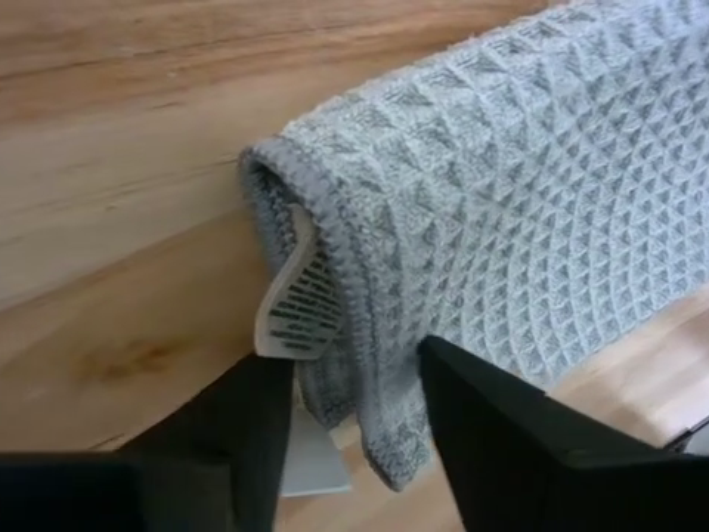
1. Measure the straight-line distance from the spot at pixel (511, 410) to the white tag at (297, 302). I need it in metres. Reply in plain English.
From the spot at pixel (511, 410) to the white tag at (297, 302) it is 0.038 m.
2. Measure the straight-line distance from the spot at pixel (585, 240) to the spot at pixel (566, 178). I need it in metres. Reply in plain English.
From the spot at pixel (585, 240) to the spot at pixel (566, 178) it is 0.029 m.
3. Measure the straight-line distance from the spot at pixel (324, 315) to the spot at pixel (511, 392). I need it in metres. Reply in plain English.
From the spot at pixel (324, 315) to the spot at pixel (511, 392) it is 0.034 m.
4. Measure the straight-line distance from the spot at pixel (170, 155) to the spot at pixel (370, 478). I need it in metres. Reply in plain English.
From the spot at pixel (170, 155) to the spot at pixel (370, 478) it is 0.125 m.
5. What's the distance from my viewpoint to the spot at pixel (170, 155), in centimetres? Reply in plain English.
The distance between the lens and the spot at pixel (170, 155) is 7.4 cm.
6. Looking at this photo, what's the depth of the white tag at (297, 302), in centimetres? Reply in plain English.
The camera is separated from the white tag at (297, 302) by 8.3 cm.
